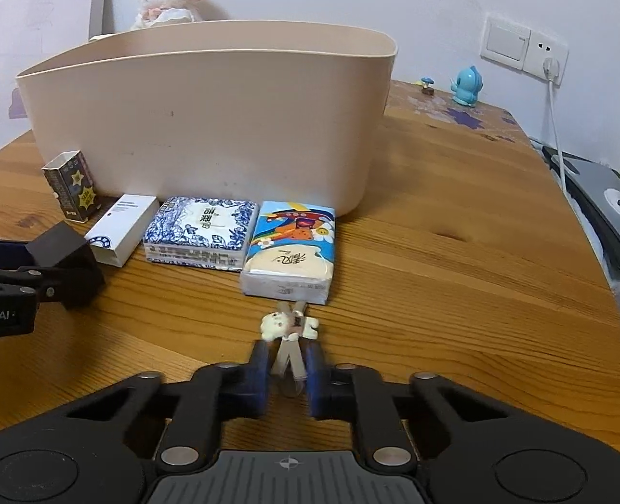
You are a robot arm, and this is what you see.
Q: Which of these is closer to the viewer: the spot at pixel column 504, row 141 or the spot at pixel column 225, row 46? Answer in a sentence.
A: The nearer one is the spot at pixel column 225, row 46.
Q: Estimate the camera's range to the spot at pixel column 133, row 411. Give it in millimetres. Roughly is fine. Tell me briefly.
A: About 66 millimetres.
Q: What is the distance between the camera and the spot at pixel column 465, row 315, in millimetres? Roughly is fine. Tell me briefly.
A: 205 millimetres, roughly.
Q: Between the spot at pixel column 362, row 42 and the spot at pixel column 80, row 350, which is at greater depth? Answer in a sentence.
A: The spot at pixel column 362, row 42 is the more distant one.
